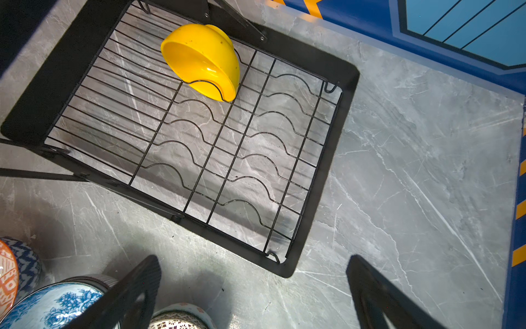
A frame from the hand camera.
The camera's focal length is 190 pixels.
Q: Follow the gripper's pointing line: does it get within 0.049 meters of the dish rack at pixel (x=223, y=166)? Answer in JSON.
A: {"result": false}
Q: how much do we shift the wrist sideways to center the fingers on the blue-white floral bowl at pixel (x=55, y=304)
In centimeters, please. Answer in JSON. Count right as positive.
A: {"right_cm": -24.2}
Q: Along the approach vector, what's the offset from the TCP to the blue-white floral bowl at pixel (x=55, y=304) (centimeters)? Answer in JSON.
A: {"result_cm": 6.7}
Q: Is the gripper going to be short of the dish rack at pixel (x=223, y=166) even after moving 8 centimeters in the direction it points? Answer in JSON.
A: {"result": true}
